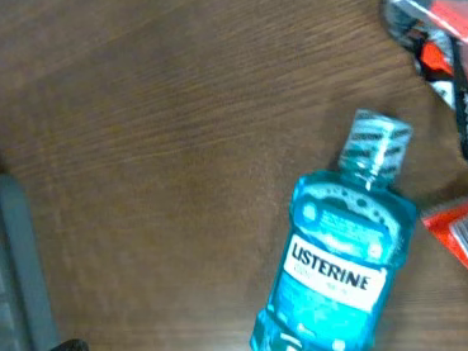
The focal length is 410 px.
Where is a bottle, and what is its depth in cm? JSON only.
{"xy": [351, 219], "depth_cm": 22.1}
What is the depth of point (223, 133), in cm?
30.2
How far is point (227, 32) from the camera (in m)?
0.289
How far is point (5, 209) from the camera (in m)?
0.418
